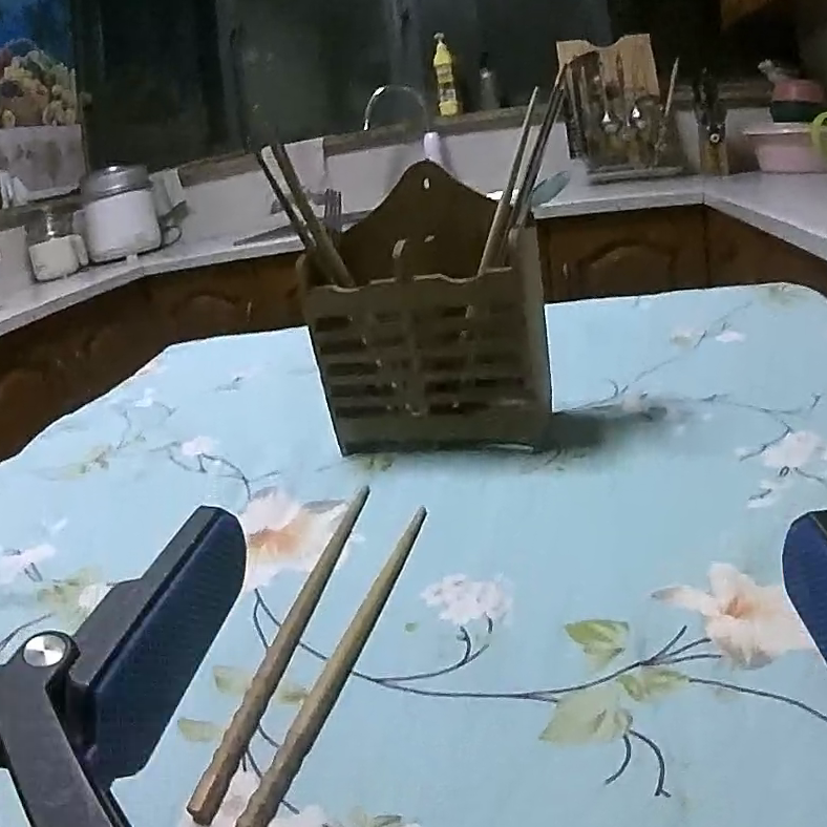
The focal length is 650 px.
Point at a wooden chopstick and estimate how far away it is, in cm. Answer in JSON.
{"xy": [208, 797], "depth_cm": 16.0}
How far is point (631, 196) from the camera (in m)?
1.440
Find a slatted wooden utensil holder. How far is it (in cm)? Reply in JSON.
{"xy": [435, 351], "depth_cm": 40.3}
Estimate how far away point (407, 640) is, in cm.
24.6
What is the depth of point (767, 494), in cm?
31.3
